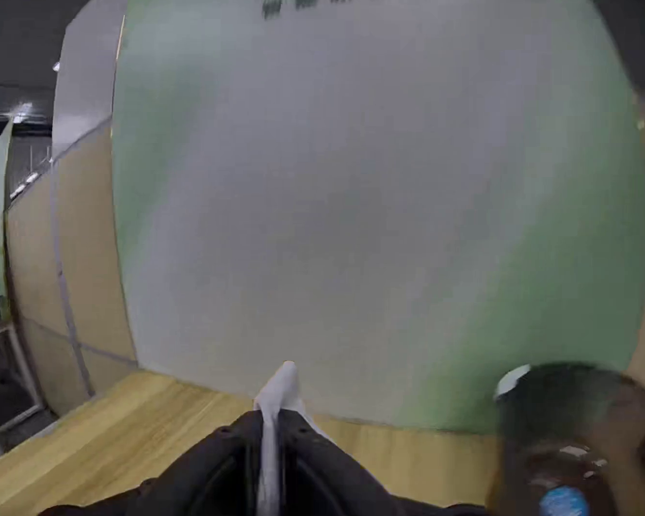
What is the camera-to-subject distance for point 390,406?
430 mm

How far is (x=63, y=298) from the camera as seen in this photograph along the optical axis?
0.656 meters

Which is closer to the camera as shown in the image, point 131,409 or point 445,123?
point 445,123

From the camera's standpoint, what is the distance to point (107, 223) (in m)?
0.536

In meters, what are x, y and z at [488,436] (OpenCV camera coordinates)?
(0.317, 0.294, 0.369)

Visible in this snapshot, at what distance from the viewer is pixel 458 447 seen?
35.7 cm

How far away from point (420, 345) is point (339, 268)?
0.177 metres

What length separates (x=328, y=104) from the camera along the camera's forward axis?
0.389 m

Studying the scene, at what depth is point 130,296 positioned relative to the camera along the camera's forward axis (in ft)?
1.786

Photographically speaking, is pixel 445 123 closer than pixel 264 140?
Yes

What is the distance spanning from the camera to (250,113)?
1.370ft

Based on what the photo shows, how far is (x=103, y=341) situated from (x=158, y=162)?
56.9 cm

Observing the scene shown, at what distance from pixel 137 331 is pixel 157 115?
51.7 centimetres

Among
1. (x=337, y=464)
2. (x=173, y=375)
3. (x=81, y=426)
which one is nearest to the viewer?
(x=337, y=464)

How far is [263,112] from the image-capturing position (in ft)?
1.354

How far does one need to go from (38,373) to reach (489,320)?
80.61 inches

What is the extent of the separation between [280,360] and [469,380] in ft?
1.100

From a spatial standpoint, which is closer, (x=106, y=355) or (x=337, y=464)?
(x=337, y=464)

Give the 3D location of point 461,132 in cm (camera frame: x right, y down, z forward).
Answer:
(20.7, -18.5, 35.1)

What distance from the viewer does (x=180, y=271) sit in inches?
19.44

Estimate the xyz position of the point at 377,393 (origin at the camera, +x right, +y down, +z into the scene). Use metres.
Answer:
(0.103, 0.227, 0.433)

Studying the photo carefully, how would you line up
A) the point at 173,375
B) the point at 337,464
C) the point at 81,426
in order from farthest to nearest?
the point at 173,375 → the point at 81,426 → the point at 337,464

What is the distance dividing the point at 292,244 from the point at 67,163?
786 millimetres
